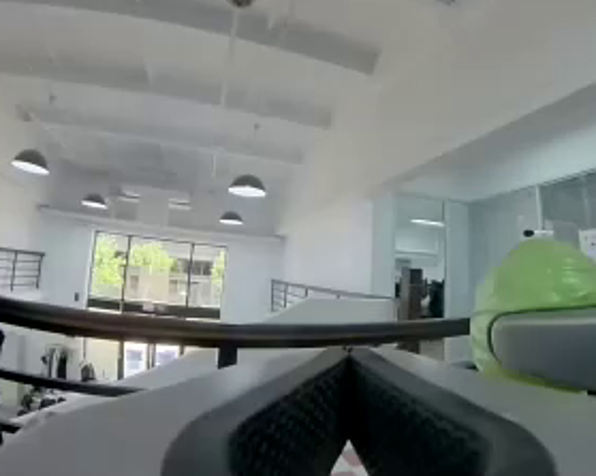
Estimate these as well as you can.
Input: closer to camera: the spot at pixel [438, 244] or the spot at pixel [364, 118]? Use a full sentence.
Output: Depth-wise, of the spot at pixel [438, 244] and the spot at pixel [364, 118], the nearer is the spot at pixel [364, 118].
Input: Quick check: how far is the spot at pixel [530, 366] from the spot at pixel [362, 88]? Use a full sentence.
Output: The spot at pixel [362, 88] lies at a distance from the spot at pixel [530, 366] of about 450.8 cm.
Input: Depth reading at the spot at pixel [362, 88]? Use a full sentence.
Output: From the lens, the spot at pixel [362, 88] is about 403.0 cm away.
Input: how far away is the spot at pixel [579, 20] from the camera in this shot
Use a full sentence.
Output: In camera coordinates, the spot at pixel [579, 20] has a depth of 117.9 cm.
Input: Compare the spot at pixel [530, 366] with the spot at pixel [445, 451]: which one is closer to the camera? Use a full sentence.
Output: Looking at the spot at pixel [530, 366] and the spot at pixel [445, 451], the camera sits closer to the spot at pixel [445, 451].
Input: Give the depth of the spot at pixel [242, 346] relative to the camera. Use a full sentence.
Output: Measured from the camera, the spot at pixel [242, 346] is 100.6 cm away.
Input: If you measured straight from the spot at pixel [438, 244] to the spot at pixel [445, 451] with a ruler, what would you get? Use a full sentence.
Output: The vector from the spot at pixel [438, 244] to the spot at pixel [445, 451] has a length of 493.8 cm.
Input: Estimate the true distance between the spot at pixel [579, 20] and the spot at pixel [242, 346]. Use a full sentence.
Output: As the crow flies, the spot at pixel [579, 20] to the spot at pixel [242, 346] is 238.7 cm.
